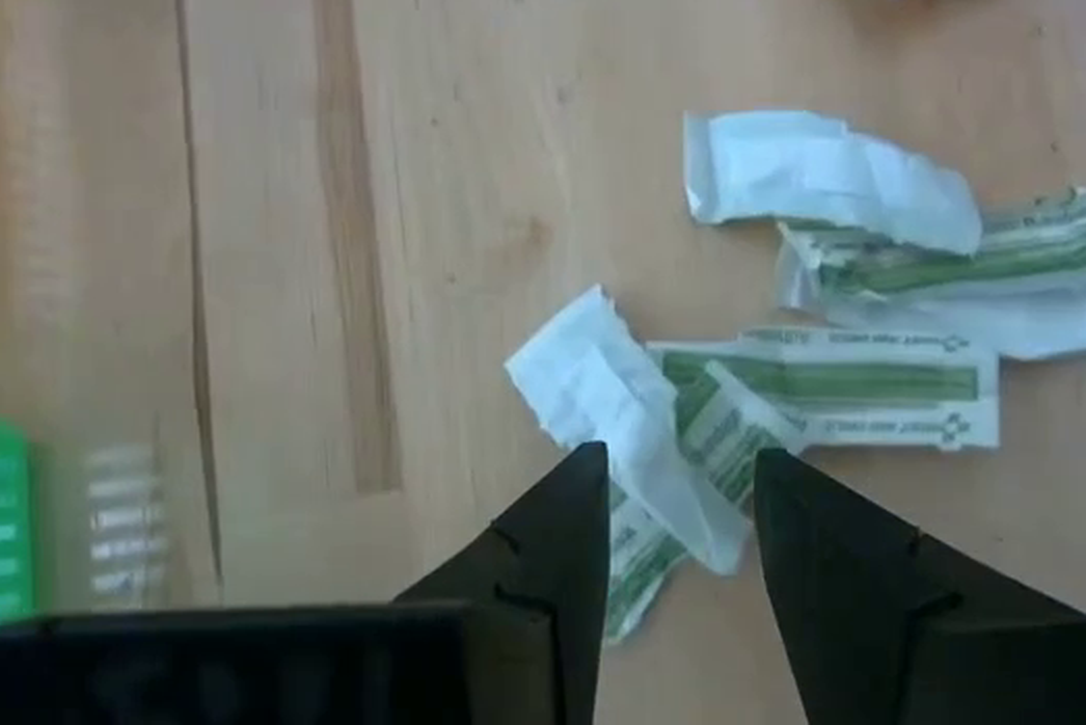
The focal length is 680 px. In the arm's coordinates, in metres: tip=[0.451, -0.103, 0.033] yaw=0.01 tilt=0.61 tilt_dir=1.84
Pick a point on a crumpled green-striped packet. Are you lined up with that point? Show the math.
Crumpled green-striped packet: at (650, 445)
Spot straight below the gripper: (694, 479)
Error right in the image ≈ -0.008 m
Error up in the image ≈ 0.006 m
Image right, in the arm's axes = (cos(yaw), sin(yaw)) = (cos(0.01), sin(0.01)) = (1.000, 0.010)
Image up, in the arm's axes = (-sin(yaw), cos(yaw)) = (-0.010, 1.000)
Move = error right · image right + error up · image up = -0.008 · (1.000, 0.010) + 0.006 · (-0.010, 1.000) = (-0.008, 0.006) m
Goal = tip + move = (0.451, -0.103) + (-0.008, 0.006) = (0.443, -0.097) m
Length of the move = √((-0.008)² + 0.006²) = 0.010 m
Lined up (within 0.02 m)? 0.010 < 0.02, so yes
